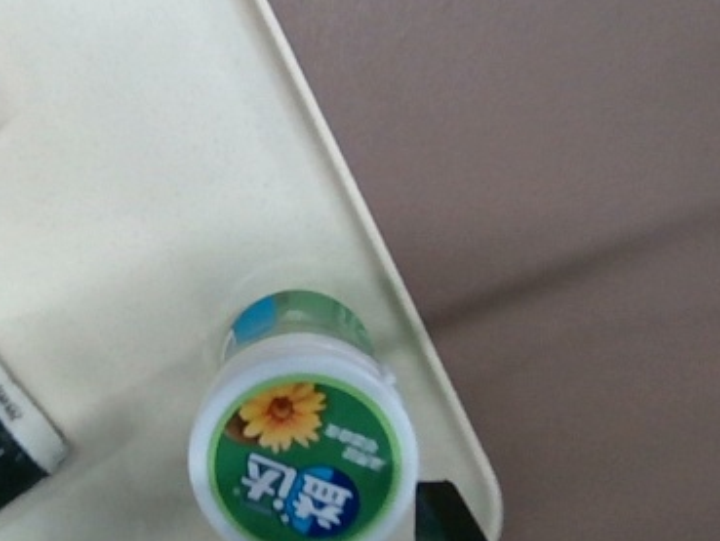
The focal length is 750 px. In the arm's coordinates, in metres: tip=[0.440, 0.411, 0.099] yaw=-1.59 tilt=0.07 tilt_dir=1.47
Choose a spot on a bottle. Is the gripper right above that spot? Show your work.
Bottle: at (303, 461)
Where the gripper would land: (215, 444)
Error right in the image: about 0.020 m
Error up in the image: about -0.005 m
Image right, in the arm's axes = (cos(yaw), sin(yaw)) = (cos(-1.59), sin(-1.59)) = (-0.019, -1.000)
Image up, in the arm's axes = (-sin(yaw), cos(yaw)) = (1.000, -0.019)
Move = error right * image right + error up * image up = 0.020 * (-0.019, -1.000) + (-0.005) * (1.000, -0.019) = (-0.005, -0.020) m
New position = tip + move = (0.440, 0.411) + (-0.005, -0.020) = (0.435, 0.391) m
Distance to move = sqrt((-0.005)^2 + (-0.020)^2) = 0.021 m
Lined up (within 0.02 m)? 0.021 >= 0.02, so no
